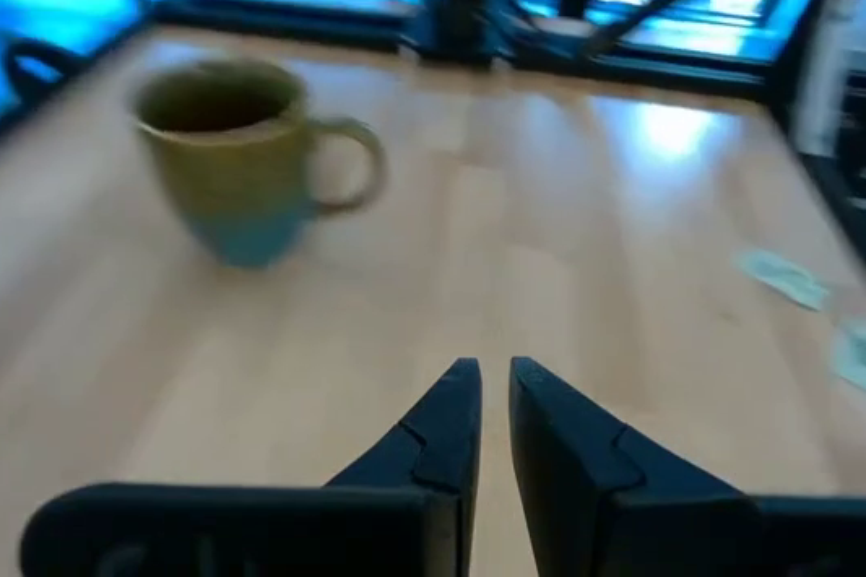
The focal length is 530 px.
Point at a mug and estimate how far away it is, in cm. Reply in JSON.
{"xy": [190, 121], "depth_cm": 33.8}
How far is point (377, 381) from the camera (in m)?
0.31
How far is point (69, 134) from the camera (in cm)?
45.9
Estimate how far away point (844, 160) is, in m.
0.61
